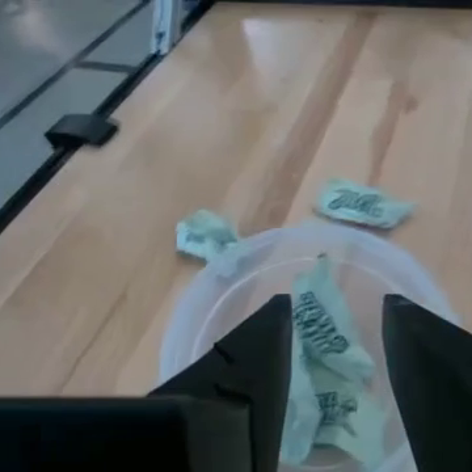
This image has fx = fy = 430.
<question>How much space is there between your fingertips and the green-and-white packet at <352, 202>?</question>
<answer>roughly 5.9 inches</answer>
